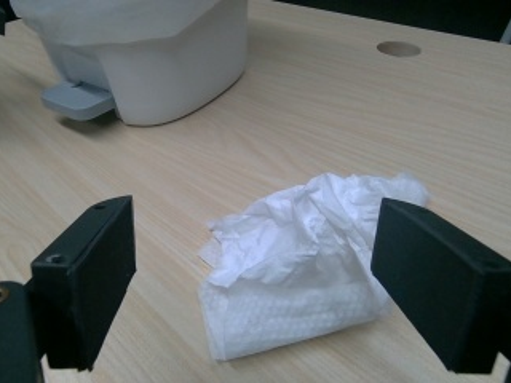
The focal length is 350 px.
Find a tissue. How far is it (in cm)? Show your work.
Location: (297, 264)
Edges: (295, 185), (335, 331)
Size in the image = √((335 − 295)² + (331 − 185)²) = 151 px
Actual size ≈ 7.2 cm
Depth = focal length × actual size / size in the image = 350 × 7.2 / 151 = 16.7 cm
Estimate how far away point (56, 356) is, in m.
0.069
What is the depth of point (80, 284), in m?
0.066
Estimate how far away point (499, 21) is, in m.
1.647
